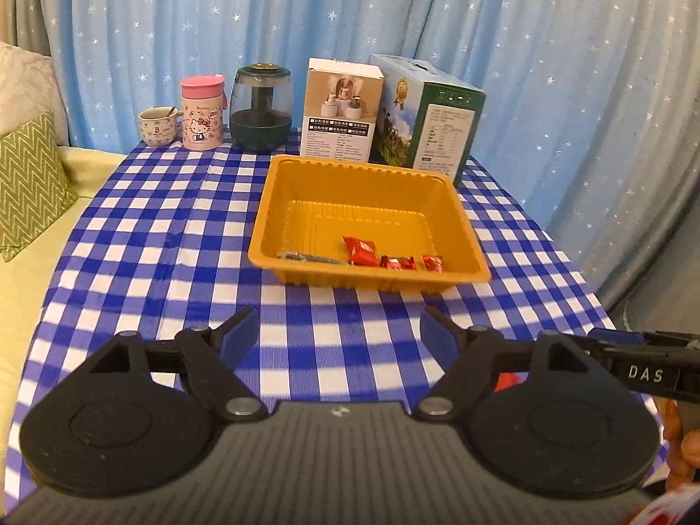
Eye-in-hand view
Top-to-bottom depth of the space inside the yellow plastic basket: 66 mm
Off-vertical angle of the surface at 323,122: 2 deg
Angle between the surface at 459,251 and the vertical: 13 deg
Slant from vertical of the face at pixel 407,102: 0 deg
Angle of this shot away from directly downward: 45 deg
